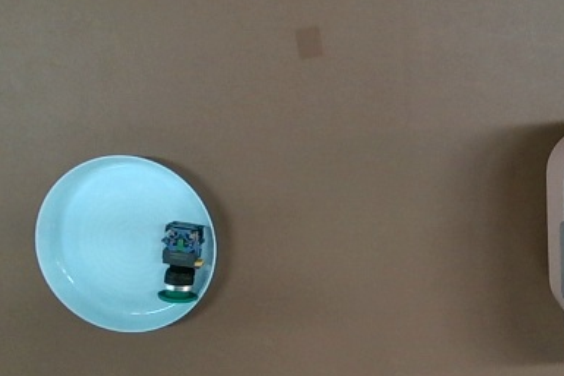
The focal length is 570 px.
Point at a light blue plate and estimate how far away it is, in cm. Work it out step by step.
Pixel: (106, 212)
Edge pixels: (35, 243), (216, 243)
Size in the image = 216 − 35 = 181 px
Physical size ≈ 18.2 cm
Distance = focal length × physical size ÷ size in the image = 570 × 18.2 ÷ 181 = 57.3 cm
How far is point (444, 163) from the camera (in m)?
0.58
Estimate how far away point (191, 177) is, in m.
0.58
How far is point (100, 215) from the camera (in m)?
0.58
